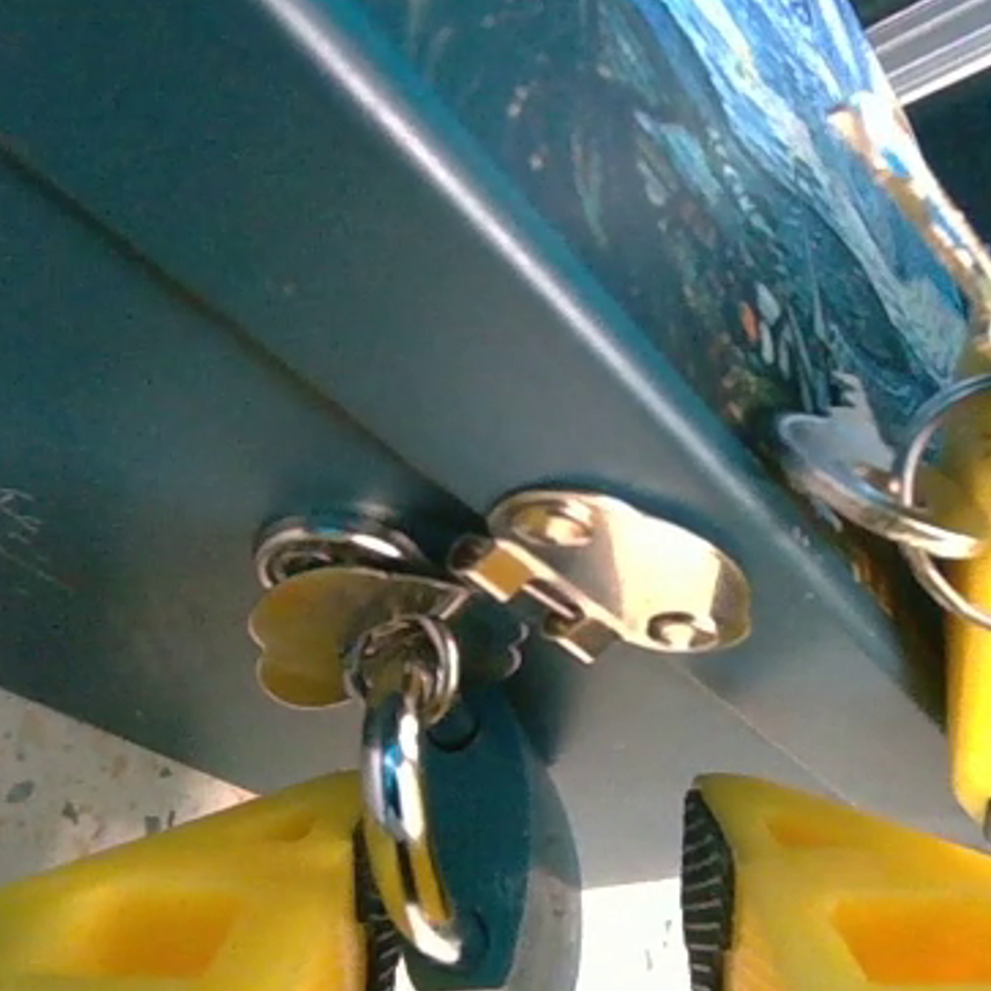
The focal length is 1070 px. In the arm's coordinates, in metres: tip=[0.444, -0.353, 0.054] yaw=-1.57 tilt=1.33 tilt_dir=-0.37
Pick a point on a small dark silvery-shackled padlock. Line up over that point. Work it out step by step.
Small dark silvery-shackled padlock: pixel (487, 864)
Spot straight below the gripper: (541, 828)
Gap right in the image ~ -0.010 m
Gap up in the image ~ -0.005 m
Image right, in the arm's axes = (cos(yaw), sin(yaw)) = (cos(-1.57), sin(-1.57)) = (0.001, -1.000)
Image up, in the arm's axes = (-sin(yaw), cos(yaw)) = (1.000, 0.001)
Move = gap right * image right + gap up * image up = -0.010 * (0.001, -1.000) + (-0.005) * (1.000, 0.001) = (-0.005, 0.010) m
New position = tip + move = (0.444, -0.353) + (-0.005, 0.010) = (0.439, -0.343) m
Distance to move = sqrt((-0.005)**2 + 0.010**2) = 0.011 m
Already lined up (within 0.02 m)? 0.011 < 0.02, so yes
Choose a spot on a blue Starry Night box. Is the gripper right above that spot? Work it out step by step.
Blue Starry Night box: pixel (203, 195)
Spot straight below the gripper: (541, 828)
Gap right in the image ~ -0.062 m
Gap up in the image ~ 0.007 m
Image right, in the arm's axes = (cos(yaw), sin(yaw)) = (cos(-1.57), sin(-1.57)) = (0.001, -1.000)
Image up, in the arm's axes = (-sin(yaw), cos(yaw)) = (1.000, 0.001)
Move = gap right * image right + gap up * image up = -0.062 * (0.001, -1.000) + 0.007 * (1.000, 0.001) = (0.007, 0.062) m
New position = tip + move = (0.444, -0.353) + (0.007, 0.062) = (0.451, -0.291) m
Distance to move = sqrt(0.007**2 + 0.062**2) = 0.062 m
Lined up (within 0.02 m)? 0.062 >= 0.02, so no
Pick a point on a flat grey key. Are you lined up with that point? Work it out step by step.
Flat grey key: pixel (834, 460)
Spot straight below the gripper: (541, 828)
Gap right in the image ~ -0.023 m (as if seen from straight overhead; perspective puts the point's pixel right of the landing spot)
Gap up in the image ~ 0.011 m
Image right, in the arm's axes = (cos(yaw), sin(yaw)) = (cos(-1.57), sin(-1.57)) = (0.001, -1.000)
Image up, in the arm's axes = (-sin(yaw), cos(yaw)) = (1.000, 0.001)
Move = gap right * image right + gap up * image up = -0.023 * (0.001, -1.000) + 0.011 * (1.000, 0.001) = (0.011, 0.023) m
New position = tip + move = (0.444, -0.353) + (0.011, 0.023) = (0.455, -0.330) m
Distance to move = sqrt(0.011**2 + 0.023**2) = 0.025 m
Lined up (within 0.02 m)? 0.025 >= 0.02, so no
